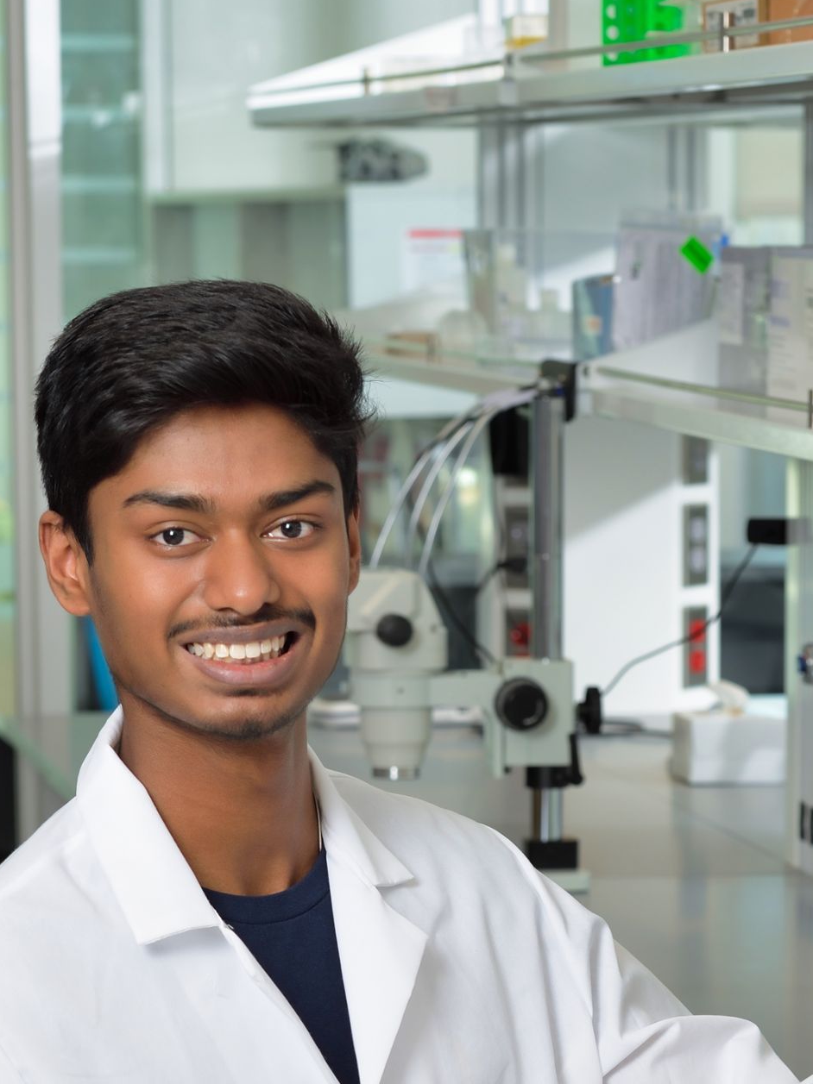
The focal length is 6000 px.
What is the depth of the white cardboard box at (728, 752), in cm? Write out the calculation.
Edge pixels: (671, 747), (785, 747)
Physical span ≈ 10.5 cm
Span in pixels = 785 − 671 = 114 px
Depth = focal length × physical span / span in pixels = 6000 × 10.5 / 114 = 552.6 cm
